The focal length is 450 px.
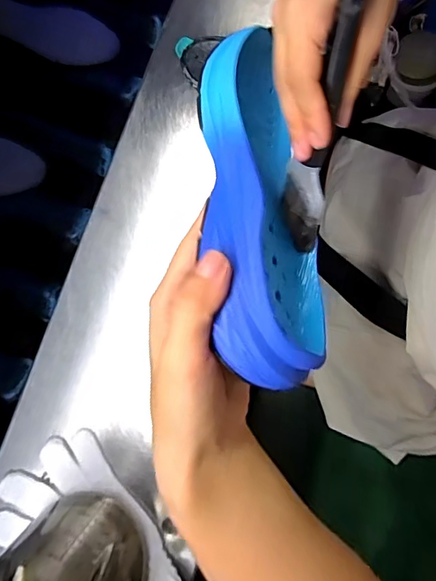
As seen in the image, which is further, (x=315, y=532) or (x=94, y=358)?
(x=94, y=358)

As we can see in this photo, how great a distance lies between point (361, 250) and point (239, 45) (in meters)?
0.27

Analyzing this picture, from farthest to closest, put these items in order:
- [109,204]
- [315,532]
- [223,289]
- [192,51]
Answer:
[109,204]
[192,51]
[315,532]
[223,289]

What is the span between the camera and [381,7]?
0.20 meters

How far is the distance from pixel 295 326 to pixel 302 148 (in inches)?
3.92

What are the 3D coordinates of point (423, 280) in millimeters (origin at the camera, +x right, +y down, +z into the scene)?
(141, -8, 305)

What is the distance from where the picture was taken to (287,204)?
276 millimetres

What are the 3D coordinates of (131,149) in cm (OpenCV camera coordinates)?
(-10.9, -17.7, 55.1)

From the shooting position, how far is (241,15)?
20.28 inches

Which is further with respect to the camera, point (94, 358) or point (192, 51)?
point (94, 358)

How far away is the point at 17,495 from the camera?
607 millimetres

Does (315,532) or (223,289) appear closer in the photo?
(223,289)

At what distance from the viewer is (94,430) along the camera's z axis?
591 mm

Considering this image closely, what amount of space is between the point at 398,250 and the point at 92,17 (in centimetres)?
50.9

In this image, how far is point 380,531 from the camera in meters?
1.38

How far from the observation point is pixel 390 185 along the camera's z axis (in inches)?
16.64

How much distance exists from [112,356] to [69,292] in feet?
0.29

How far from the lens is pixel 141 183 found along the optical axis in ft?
1.80

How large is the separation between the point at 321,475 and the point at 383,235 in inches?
44.26

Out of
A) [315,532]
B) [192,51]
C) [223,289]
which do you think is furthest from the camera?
[192,51]

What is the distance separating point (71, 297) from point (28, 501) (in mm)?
203

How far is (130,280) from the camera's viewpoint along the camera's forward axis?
56.0cm

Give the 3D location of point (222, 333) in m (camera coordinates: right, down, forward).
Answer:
(0.003, 0.015, 0.225)
